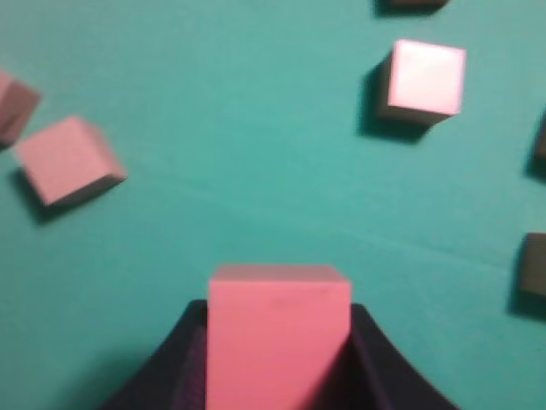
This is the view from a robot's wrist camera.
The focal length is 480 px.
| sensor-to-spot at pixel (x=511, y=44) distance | 9.7 inches. |
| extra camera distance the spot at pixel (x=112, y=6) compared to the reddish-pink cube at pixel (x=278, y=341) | 5.3 inches. |
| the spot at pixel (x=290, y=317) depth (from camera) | 4.0 inches. |
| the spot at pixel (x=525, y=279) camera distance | 9.4 inches. |
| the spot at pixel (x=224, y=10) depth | 9.5 inches. |
